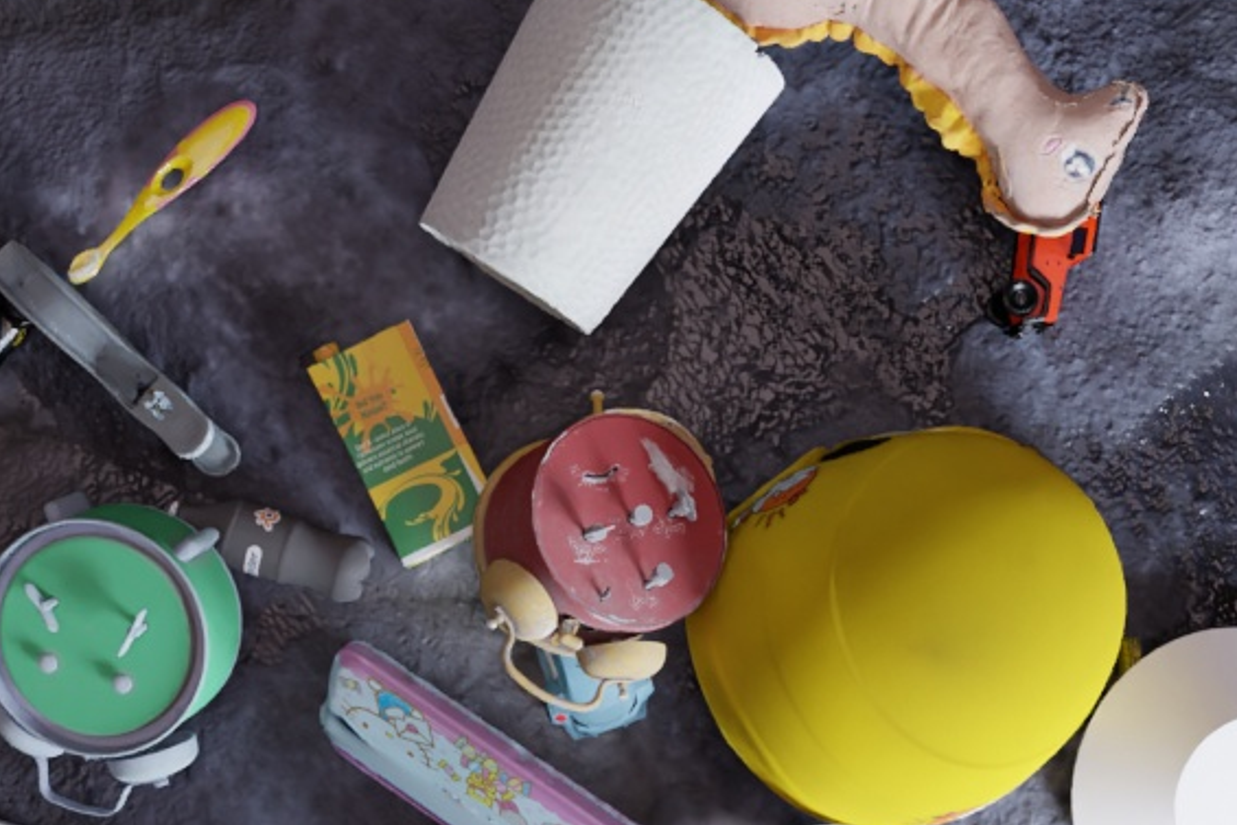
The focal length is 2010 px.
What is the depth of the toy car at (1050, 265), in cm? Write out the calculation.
Opposite edges: (1098, 209), (1034, 330)
Real size across the line of sight ≈ 7.3 cm
Size in pixels = √((1098 − 1034)² + (330 − 209)²) = 137 px
Depth = focal length × real size / size in pixels = 2010 × 7.3 / 137 = 107.1 cm
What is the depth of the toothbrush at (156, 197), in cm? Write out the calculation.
Opposite edges: (66, 273), (254, 103)
Real size across the line of sight ≈ 13.4 cm
Size in pixels = √((254 − 66)² + (273 − 103)²) = 253 px
Depth = focal length × real size / size in pixels = 2010 × 13.4 / 253 = 106.5 cm
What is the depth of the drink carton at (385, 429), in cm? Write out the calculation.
Opposite edges: (333, 344), (437, 557)
Real size across the line of sight ≈ 12.5 cm
Size in pixels = √((437 − 333)² + (557 − 344)²) = 237 px
Depth = focal length × real size / size in pixels = 2010 × 12.5 / 237 = 106.0 cm
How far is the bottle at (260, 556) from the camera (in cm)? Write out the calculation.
Opposite edges: (171, 511), (371, 570)
Real size across the line of sight ≈ 11.0 cm
Size in pixels = √((371 − 171)² + (570 − 511)²) = 209 px
Depth = focal length × real size / size in pixels = 2010 × 11.0 / 209 = 105.8 cm
